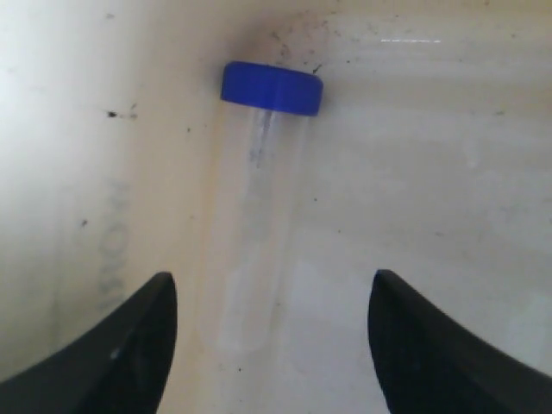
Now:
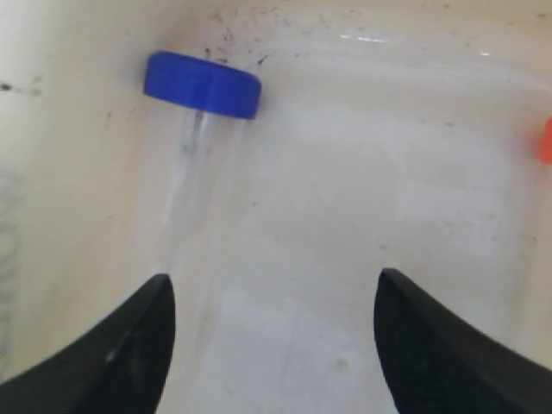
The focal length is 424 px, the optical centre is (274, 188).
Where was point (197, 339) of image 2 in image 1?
[272, 325]
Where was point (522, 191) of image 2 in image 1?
out of view
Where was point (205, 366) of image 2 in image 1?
[280, 350]
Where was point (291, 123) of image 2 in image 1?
[351, 118]
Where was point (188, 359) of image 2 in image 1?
[264, 343]
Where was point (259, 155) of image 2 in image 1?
[322, 150]
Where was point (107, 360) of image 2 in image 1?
on the gripper
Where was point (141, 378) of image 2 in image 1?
on the gripper
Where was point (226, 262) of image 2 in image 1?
[295, 252]
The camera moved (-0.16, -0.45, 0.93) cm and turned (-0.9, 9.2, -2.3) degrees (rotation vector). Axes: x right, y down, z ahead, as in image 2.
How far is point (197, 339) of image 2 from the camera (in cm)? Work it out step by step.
Same point in image 1: (272, 325)
Lens distortion: small
Corrected for the turn = (272, 325) rotated by (0.9, -9.2, 2.3) degrees = (198, 318)
Disparity in y = 318 - 339 = -21 px
Pixels from centre = 318 - 188 = 130 px
Depth = (focal length × move down - pixels from centre × move ahead) / disparity = (424 × (-0.45) - 130 × 0.93) / (-21) = (-190.8 - 120.9) / (-21) = -311.7 / (-21) = 14.8 cm
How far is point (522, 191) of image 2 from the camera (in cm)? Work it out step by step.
Same point in image 1: out of view, so can't triangulate
Depth ≈ 13.0 cm
